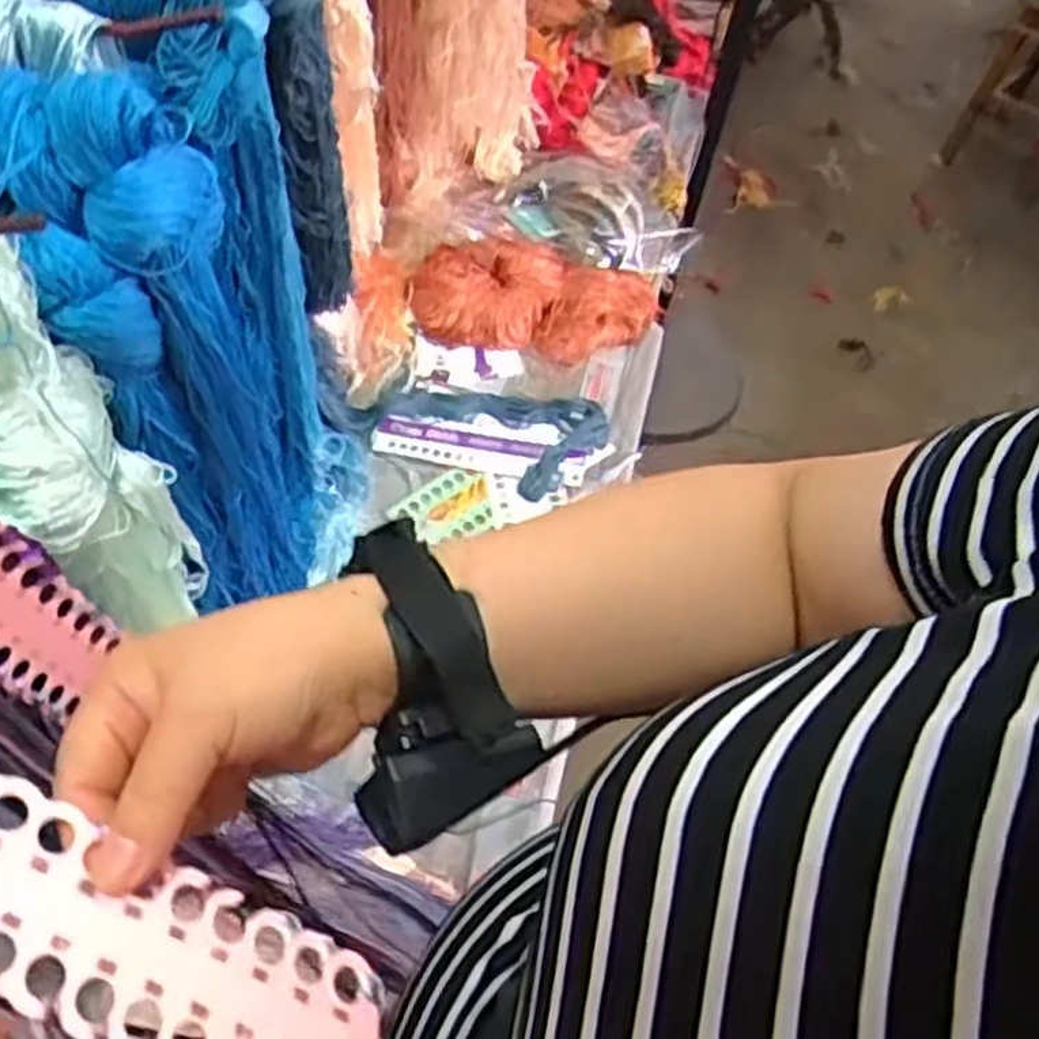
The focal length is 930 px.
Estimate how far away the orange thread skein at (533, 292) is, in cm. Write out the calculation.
Endpoints: (408, 279), (656, 322)
Actual size: about 31.9 cm
Size in the image = sqrt((656 - 408)^2 + (322 - 279)^2) = 252 px
Distance from the camera = focal length * actual size / size in the image = 930 * 31.9 / 252 = 117.7 cm
